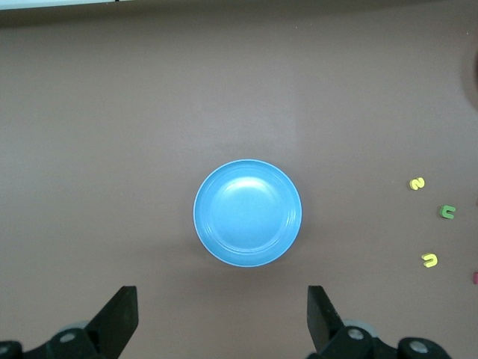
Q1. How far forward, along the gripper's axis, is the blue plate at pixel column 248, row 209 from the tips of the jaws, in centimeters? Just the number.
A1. 37.9

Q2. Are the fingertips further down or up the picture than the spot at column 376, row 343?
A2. up

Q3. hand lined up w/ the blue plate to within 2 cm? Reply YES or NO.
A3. NO

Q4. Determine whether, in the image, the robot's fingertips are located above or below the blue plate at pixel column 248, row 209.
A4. below

